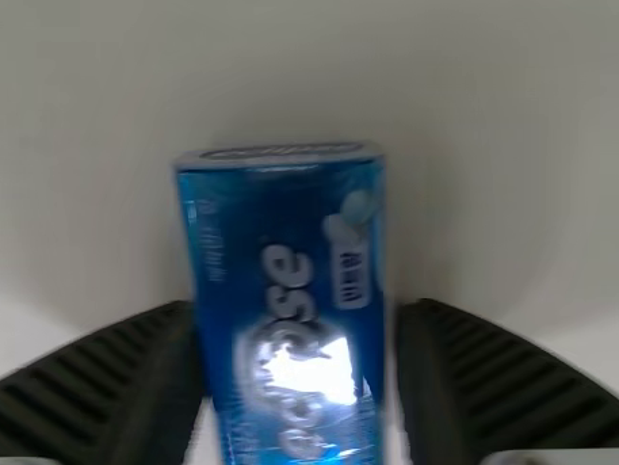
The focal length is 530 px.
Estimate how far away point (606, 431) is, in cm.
7.5
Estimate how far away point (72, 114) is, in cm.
11.2
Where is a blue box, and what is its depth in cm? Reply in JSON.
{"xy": [283, 218], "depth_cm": 9.2}
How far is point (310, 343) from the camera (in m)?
0.10
